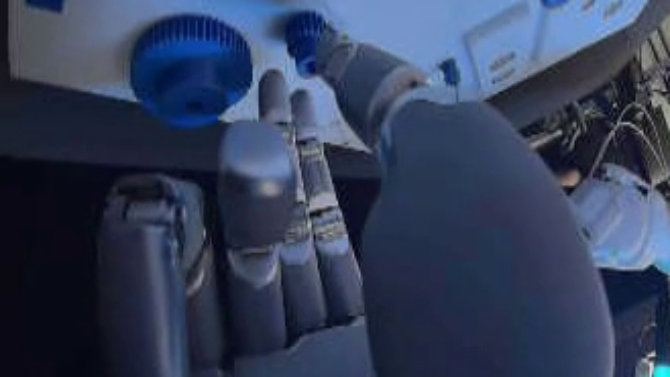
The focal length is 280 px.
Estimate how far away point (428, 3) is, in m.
0.145
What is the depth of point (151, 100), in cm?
10.9
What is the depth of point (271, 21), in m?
0.123
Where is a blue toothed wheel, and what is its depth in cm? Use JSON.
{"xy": [190, 68], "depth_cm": 10.3}
